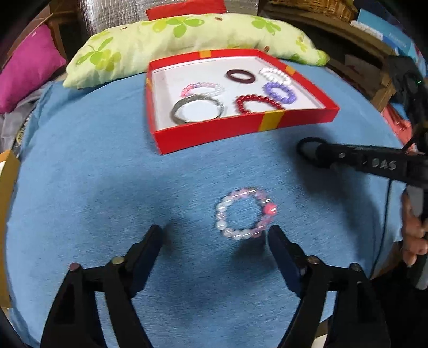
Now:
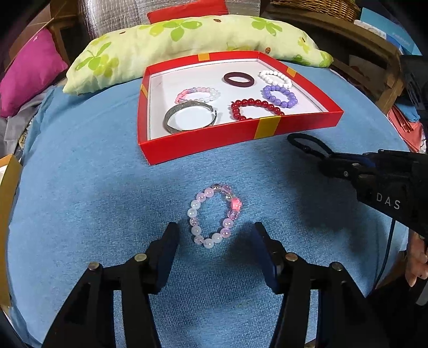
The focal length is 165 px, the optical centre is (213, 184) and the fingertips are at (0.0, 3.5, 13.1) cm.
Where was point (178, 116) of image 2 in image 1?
[185, 109]
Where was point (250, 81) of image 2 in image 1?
[252, 78]
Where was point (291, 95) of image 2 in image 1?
[291, 92]
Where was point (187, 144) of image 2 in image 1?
[196, 135]
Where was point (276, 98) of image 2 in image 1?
[277, 94]
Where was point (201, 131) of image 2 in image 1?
[209, 123]
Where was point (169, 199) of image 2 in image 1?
[182, 186]
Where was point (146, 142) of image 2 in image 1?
[157, 131]
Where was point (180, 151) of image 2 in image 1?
[190, 141]
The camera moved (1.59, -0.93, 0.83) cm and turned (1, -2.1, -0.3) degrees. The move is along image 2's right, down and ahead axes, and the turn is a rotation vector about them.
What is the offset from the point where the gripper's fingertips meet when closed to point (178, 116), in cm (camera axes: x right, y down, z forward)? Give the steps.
Same point in image 1: (185, 109)
Lens distortion: small
With the camera's turn undone = (185, 109) rotated by (-1, 2.1, 0.3) degrees = (192, 113)
Parallax in x = 192 - 178 = 14 px
Pixels from centre = 192 - 213 = -21 px
Depth = (focal length * move right - pixels from centre * move ahead) / parallax = (165 * 1.59 - (-21) * 0.83) / 14 = (262.35 - (-17.43)) / 14 = 279.78 / 14 = 20.0 cm
Right of the camera ≈ -4.7 cm
Down from the camera ≈ -8.9 cm
Offset = (right, down, depth) - fingertips = (-4.7, -8.9, 20.0) - (0.0, 3.5, 13.1) = (-4.7, -12.4, 6.9) cm
If I closed now, would that point be between the fingertips? no
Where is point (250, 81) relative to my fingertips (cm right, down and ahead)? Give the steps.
Same point in image 1: (252, 78)
Lens distortion: too large to triangulate
Depth ≈ 22.4 cm
Right of the camera ≈ 5.9 cm
Down from the camera ≈ -16.5 cm
Offset = (right, down, depth) - fingertips = (5.9, -16.5, 22.4) - (0.0, 3.5, 13.1) = (5.9, -20.0, 9.3) cm
If I closed now, would that point be between the fingertips? no
